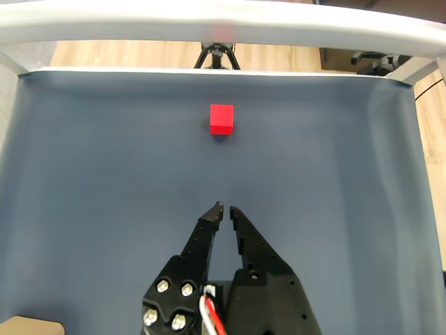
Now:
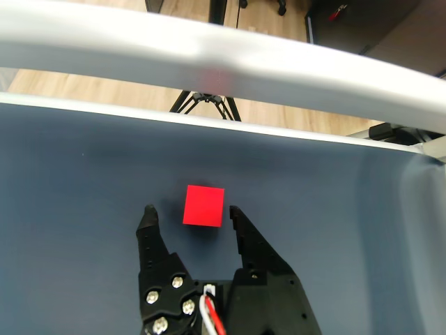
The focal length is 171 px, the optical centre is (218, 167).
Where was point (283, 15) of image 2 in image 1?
out of view
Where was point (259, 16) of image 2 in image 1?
out of view
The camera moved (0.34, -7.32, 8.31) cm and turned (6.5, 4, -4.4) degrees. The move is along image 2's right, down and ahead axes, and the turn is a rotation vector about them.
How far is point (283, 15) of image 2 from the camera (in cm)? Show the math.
Same point in image 1: out of view, so can't triangulate
Depth by eye ≈ 118.5 cm
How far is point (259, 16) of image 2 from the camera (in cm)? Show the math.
Same point in image 1: out of view, so can't triangulate
Depth by eye ≈ 115.0 cm
